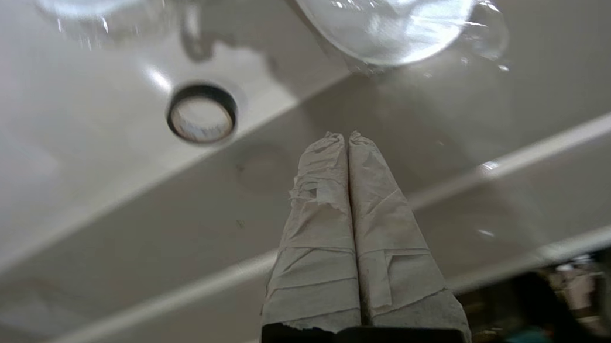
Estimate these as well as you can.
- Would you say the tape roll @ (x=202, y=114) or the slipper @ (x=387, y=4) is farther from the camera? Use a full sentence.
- Checking the tape roll @ (x=202, y=114) against the slipper @ (x=387, y=4), the farther from the camera turns out to be the tape roll.
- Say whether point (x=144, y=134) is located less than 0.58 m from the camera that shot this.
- Yes
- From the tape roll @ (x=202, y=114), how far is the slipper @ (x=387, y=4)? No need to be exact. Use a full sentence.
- Measured in 3D, the distance from the tape roll @ (x=202, y=114) to the slipper @ (x=387, y=4) is 18 cm.
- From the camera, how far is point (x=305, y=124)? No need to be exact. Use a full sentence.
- From the lens, point (x=305, y=124) is about 34 cm away.
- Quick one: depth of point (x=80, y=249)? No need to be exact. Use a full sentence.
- The camera is separated from point (x=80, y=249) by 44 cm.
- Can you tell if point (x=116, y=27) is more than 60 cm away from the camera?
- No
